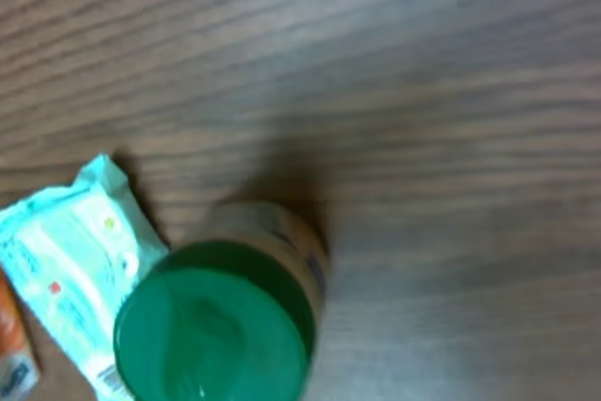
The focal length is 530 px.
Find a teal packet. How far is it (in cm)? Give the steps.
Location: (74, 244)
Endpoints: (40, 320), (163, 242)
Size in the image = sqrt((163 - 40)^2 + (320 - 242)^2) = 146 px
True size ≈ 6.8 cm
Distance = focal length * true size / size in the image = 530 * 6.8 / 146 = 24.7 cm
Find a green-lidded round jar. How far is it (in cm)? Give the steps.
Location: (220, 313)
Endpoints: (131, 295), (315, 341)
Size in the image = sqrt((315 - 131)^2 + (341 - 295)^2) = 190 px
True size ≈ 6.0 cm
Distance = focal length * true size / size in the image = 530 * 6.0 / 190 = 16.7 cm
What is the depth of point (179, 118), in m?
0.228
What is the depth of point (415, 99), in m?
0.204
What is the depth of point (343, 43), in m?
0.203
